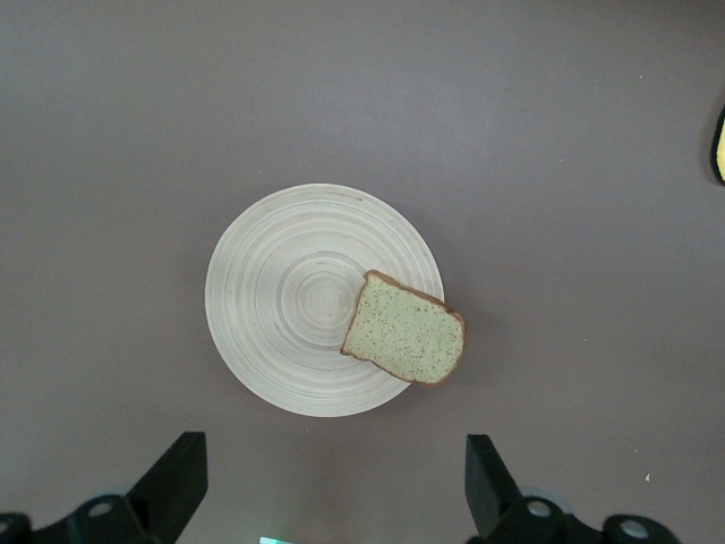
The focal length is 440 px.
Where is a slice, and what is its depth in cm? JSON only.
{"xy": [403, 331], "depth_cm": 53.4}
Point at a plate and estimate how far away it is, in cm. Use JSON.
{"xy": [290, 261], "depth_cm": 56.0}
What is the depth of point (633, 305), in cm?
56.0
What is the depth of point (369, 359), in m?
0.553
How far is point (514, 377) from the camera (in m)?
0.588
